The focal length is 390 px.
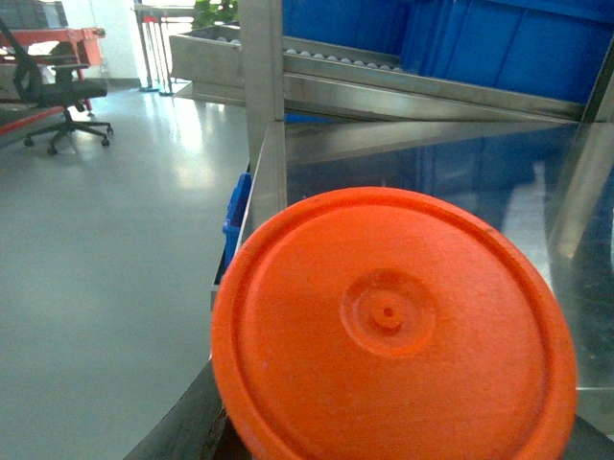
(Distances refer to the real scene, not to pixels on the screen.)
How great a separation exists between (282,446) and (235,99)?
71.2 centimetres

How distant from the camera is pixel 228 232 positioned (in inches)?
37.79

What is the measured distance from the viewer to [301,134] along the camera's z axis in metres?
0.609

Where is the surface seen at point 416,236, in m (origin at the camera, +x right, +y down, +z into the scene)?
(0.017, 0.000, 0.066)

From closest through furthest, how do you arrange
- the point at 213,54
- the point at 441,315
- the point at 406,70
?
1. the point at 441,315
2. the point at 213,54
3. the point at 406,70

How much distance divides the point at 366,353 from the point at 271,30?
0.641 m

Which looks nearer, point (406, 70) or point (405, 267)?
point (405, 267)

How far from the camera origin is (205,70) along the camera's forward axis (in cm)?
66.8

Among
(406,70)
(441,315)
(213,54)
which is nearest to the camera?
(441,315)

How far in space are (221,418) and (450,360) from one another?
0.040m

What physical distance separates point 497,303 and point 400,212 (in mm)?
22

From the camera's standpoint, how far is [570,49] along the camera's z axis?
0.719 metres

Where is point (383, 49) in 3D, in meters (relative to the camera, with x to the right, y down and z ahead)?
(0.205, -0.568, 1.155)

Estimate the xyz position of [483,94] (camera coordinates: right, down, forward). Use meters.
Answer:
(0.314, -0.268, 0.715)

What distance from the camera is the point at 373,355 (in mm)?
63

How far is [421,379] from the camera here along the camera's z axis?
0.062m

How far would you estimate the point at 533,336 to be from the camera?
62mm

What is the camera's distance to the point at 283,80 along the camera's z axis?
2.128 feet

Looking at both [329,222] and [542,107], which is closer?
[329,222]

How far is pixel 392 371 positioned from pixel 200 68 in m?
0.713

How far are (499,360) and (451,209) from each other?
2.8 centimetres

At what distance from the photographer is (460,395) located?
6.1 centimetres

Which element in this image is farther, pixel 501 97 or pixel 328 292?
pixel 501 97
